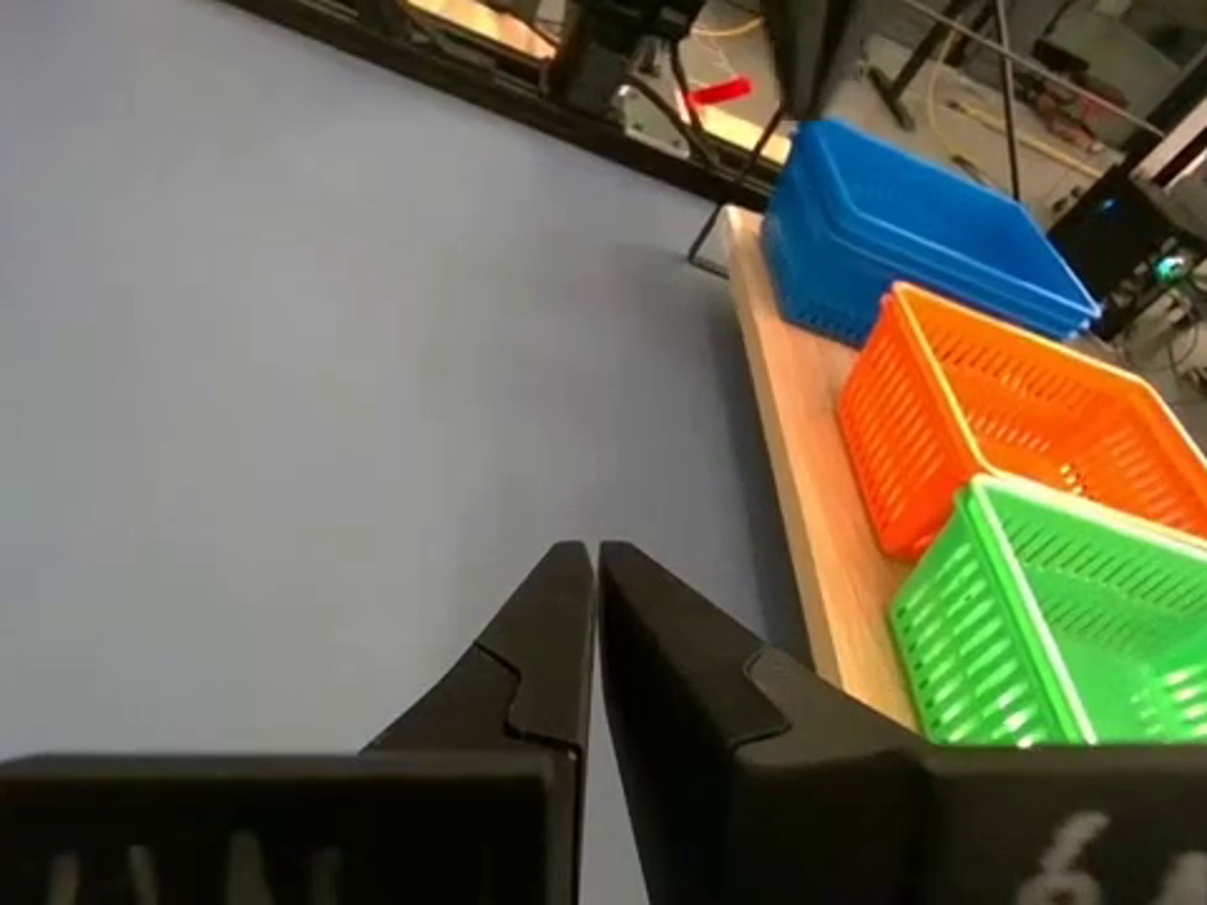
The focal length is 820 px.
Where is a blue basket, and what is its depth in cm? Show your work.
Location: (858, 242)
Endpoints: (772, 203), (1072, 333)
Span in pixels = √((1072 - 772)² + (333 - 203)²) = 327 px
Actual span ≈ 16.8 cm
Distance = focal length × actual span / span in pixels = 820 × 16.8 / 327 = 42.1 cm
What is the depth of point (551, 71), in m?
0.570
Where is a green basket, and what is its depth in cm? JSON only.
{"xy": [1087, 632], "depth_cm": 32.0}
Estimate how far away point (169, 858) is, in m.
0.035
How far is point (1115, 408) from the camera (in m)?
0.387
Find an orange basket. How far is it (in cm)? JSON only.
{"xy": [931, 385], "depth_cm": 31.9}
